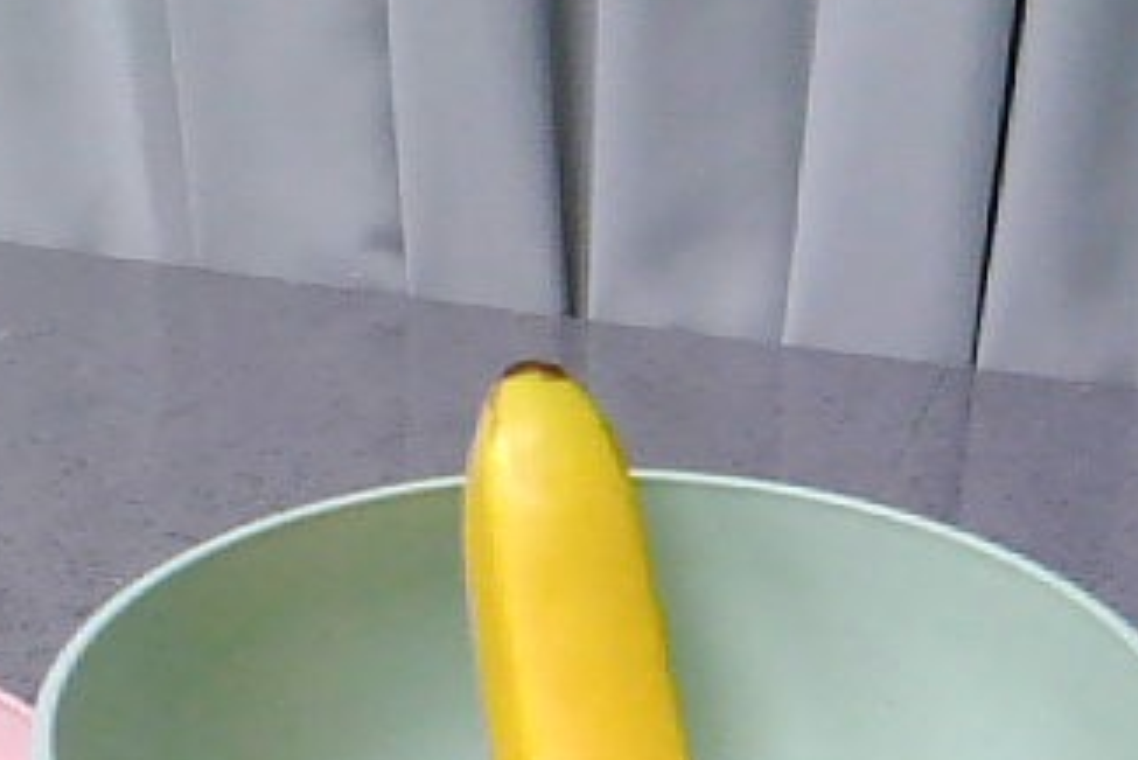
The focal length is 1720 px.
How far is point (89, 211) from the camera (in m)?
0.895
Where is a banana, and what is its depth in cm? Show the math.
Location: (572, 635)
Edges: (489, 720), (674, 681)
Size in pixels = sqrt((674 - 489)**2 + (720 - 681)**2) = 189 px
Physical size ~ 3.7 cm
Depth = focal length * physical size / size in pixels = 1720 * 3.7 / 189 = 33.7 cm
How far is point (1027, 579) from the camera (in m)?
0.351
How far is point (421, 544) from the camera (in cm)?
37.9
